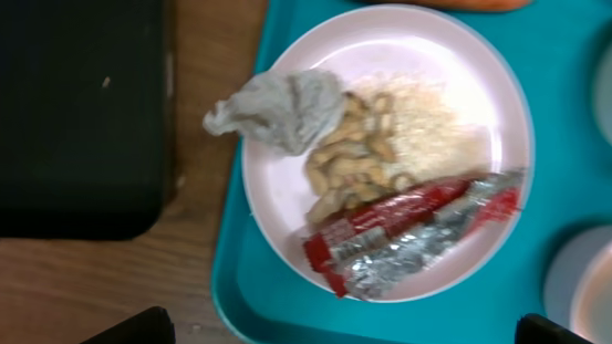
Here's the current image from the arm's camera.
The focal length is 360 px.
[request] How far does the hand have to reach forward to get level with the white plate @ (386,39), in inches? No need to be exact. Leave out the unit.
[reply] 7
[request] How far left or right of the fingertips is the white plate, in inches? No need to be exact.
[reply] right: 1
